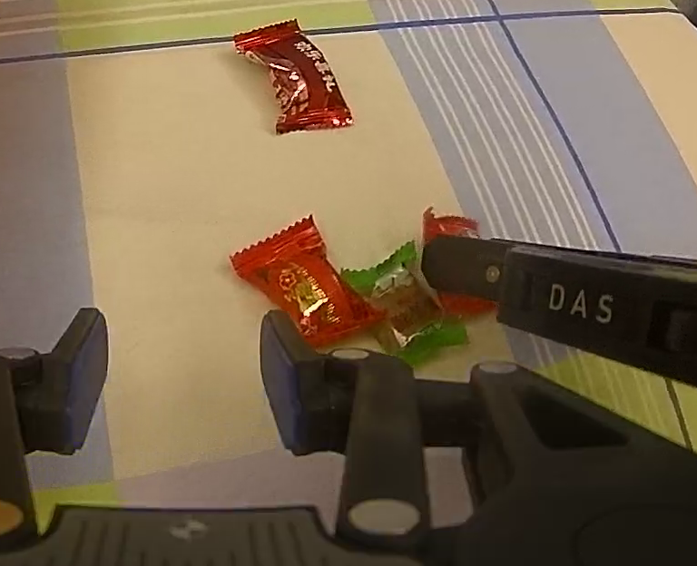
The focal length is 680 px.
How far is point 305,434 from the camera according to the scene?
103 mm

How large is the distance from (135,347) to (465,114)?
176 mm

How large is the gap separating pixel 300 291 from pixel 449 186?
0.299 ft

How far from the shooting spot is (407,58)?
0.302 m

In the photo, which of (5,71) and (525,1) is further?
(525,1)

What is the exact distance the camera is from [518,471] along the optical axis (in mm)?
75

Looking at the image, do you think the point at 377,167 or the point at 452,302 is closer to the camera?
the point at 452,302

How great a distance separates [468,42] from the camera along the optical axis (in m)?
0.318

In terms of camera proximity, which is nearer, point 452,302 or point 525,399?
point 525,399

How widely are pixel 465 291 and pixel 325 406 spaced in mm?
118

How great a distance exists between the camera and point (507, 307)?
0.567 ft

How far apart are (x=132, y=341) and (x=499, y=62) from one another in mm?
219

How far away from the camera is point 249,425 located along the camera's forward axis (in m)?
0.215

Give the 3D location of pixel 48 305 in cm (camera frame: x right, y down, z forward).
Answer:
(-9.9, 1.0, 21.1)

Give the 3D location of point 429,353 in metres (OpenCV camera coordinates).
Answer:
(0.029, 0.025, 0.237)

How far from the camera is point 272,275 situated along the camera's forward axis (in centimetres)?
22.7

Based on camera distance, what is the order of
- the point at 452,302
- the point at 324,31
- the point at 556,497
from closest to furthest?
the point at 556,497, the point at 452,302, the point at 324,31

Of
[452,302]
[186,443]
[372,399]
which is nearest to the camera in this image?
[372,399]

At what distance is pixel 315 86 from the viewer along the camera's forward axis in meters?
0.266

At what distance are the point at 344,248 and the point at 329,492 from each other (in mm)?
89

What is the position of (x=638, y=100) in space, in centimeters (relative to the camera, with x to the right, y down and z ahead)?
(16.2, -9.0, 33.7)

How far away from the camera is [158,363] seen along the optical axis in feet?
0.705

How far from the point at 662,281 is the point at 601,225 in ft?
0.544
